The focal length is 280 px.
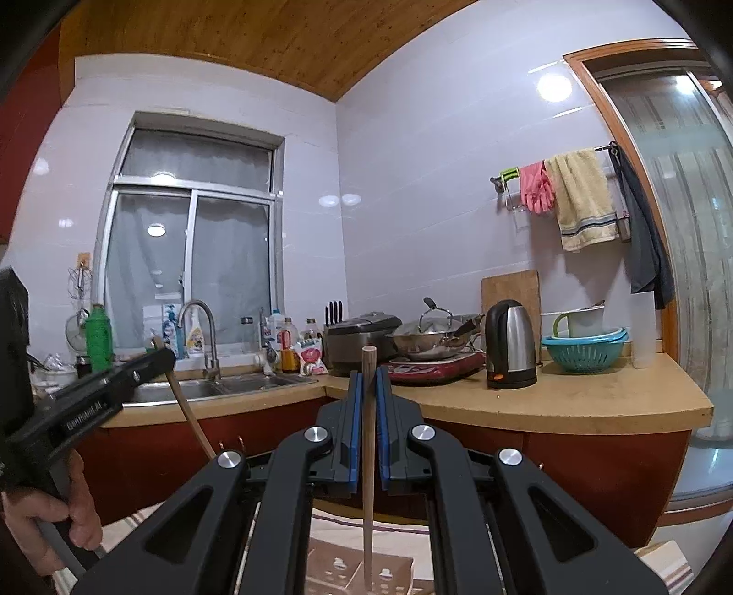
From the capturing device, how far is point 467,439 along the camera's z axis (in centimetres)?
56.4

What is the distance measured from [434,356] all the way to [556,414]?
516 millimetres

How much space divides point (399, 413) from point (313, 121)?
233.4 centimetres

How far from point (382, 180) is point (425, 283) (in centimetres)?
71.4

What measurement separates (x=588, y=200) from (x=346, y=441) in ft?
3.403

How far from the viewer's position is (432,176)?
129.9 cm

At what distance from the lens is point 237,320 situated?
4.940ft

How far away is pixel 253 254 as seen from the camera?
1.627m

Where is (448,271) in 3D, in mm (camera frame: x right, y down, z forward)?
(373, -174, 1261)

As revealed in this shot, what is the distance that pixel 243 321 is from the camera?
142.0 centimetres

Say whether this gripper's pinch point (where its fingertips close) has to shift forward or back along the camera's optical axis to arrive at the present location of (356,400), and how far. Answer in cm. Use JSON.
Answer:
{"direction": "back", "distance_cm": 2.9}

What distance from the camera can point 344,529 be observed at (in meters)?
0.428

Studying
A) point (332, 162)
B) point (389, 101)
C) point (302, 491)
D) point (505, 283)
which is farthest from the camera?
point (332, 162)

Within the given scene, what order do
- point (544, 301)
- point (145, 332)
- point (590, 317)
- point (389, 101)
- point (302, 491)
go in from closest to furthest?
point (302, 491), point (590, 317), point (544, 301), point (145, 332), point (389, 101)

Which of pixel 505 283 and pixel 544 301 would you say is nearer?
pixel 544 301

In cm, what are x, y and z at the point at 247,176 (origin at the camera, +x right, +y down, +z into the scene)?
(-84.2, -92.2, 166.5)

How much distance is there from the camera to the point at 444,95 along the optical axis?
1.179m

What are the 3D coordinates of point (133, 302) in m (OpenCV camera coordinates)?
(-1.257, -0.034, 1.113)

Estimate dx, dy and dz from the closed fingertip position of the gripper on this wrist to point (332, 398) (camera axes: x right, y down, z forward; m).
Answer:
(-0.133, 0.295, 0.874)

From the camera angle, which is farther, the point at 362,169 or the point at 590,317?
the point at 362,169

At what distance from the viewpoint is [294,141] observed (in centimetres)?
169.0

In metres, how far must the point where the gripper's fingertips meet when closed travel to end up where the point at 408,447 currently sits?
0.054

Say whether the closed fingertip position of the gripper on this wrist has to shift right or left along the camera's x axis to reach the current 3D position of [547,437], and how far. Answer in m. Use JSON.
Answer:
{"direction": "right", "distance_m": 0.350}

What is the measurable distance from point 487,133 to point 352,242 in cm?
107.7

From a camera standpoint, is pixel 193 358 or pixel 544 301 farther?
pixel 193 358

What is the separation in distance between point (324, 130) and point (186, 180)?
1115 mm

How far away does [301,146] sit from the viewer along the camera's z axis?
1726mm
